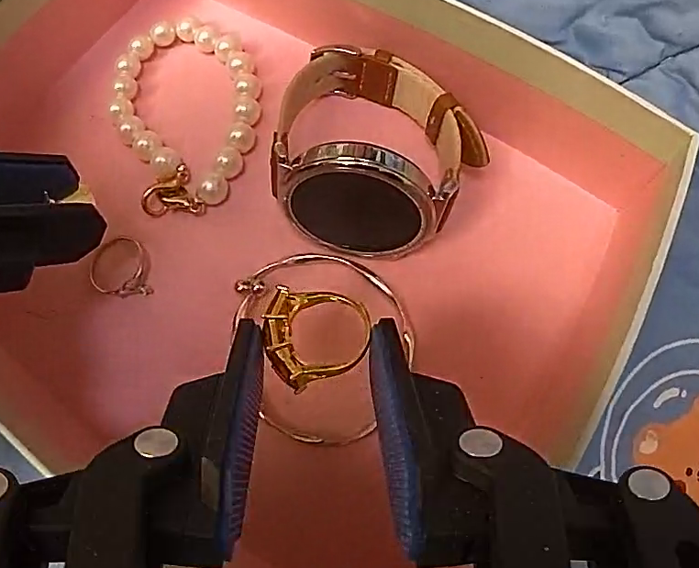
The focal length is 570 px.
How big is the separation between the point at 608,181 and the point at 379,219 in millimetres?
75

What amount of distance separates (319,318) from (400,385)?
59mm

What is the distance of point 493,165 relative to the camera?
171 mm

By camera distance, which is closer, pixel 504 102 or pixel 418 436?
pixel 418 436

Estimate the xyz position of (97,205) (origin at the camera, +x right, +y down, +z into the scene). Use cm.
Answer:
(-8.0, -2.3, 16.6)

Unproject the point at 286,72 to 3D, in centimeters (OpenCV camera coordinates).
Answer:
(-2.1, -7.0, 17.9)

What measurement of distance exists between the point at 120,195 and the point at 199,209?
0.028 meters

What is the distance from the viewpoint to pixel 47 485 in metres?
0.076

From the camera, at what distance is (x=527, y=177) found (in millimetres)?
170

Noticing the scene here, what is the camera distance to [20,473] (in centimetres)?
14.1

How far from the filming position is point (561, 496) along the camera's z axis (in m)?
0.076

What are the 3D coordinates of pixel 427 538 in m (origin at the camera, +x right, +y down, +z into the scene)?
(0.011, 0.036, 0.073)

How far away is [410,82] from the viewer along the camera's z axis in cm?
16.2

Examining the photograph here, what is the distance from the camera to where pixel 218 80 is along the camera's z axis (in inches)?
7.02

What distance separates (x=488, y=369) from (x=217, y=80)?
5.00 inches

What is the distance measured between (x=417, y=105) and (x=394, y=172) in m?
0.048

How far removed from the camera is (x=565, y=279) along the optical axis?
0.162 metres

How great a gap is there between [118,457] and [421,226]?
0.306ft

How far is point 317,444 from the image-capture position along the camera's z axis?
0.148 m

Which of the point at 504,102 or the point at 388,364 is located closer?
the point at 388,364

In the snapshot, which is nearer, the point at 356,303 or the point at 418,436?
the point at 418,436
